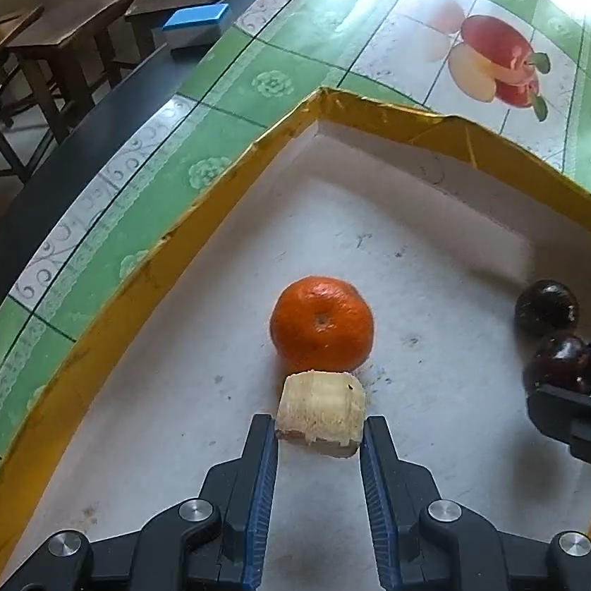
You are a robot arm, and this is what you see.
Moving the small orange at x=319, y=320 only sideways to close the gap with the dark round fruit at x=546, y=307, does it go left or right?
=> right
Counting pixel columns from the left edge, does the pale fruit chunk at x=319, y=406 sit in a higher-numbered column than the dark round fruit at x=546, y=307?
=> no
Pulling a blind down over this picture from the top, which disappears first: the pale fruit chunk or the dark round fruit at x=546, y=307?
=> the dark round fruit
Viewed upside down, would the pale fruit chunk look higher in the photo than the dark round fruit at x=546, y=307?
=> yes
